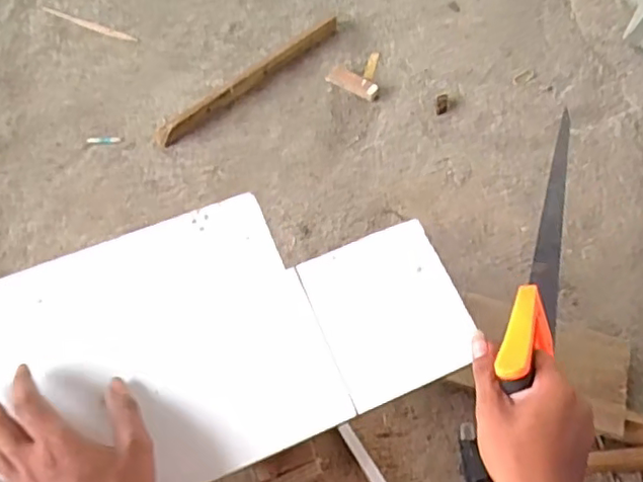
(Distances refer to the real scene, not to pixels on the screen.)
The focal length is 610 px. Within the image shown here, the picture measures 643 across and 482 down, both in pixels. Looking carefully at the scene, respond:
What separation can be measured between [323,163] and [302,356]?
1.485 ft

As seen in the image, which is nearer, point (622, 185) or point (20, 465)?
point (20, 465)

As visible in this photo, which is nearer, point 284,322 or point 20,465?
point 20,465

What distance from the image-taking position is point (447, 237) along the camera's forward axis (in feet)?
2.725

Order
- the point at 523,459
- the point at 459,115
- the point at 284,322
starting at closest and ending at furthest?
the point at 523,459
the point at 284,322
the point at 459,115

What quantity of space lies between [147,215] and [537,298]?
575 millimetres

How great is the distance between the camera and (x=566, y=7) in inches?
39.84

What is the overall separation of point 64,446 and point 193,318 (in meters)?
0.141

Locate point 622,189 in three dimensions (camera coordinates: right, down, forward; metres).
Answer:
(0.427, -0.073, 0.850)

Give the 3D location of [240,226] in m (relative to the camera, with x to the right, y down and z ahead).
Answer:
(-0.073, -0.013, 0.557)

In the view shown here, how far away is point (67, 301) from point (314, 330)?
212mm

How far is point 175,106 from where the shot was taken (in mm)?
954

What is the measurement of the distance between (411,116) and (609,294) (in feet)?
1.248

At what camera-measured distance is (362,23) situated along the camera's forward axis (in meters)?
1.024

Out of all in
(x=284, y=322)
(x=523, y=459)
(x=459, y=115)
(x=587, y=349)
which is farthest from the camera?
(x=459, y=115)

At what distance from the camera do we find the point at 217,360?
50.3cm

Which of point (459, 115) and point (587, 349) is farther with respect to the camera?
point (459, 115)

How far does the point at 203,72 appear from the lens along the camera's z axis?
0.984 metres

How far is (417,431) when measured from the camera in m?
0.716

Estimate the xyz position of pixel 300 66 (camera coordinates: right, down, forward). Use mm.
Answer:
(-33, -278, 976)

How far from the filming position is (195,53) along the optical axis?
1.001 meters

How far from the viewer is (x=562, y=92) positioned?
0.927 meters

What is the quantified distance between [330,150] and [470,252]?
256mm
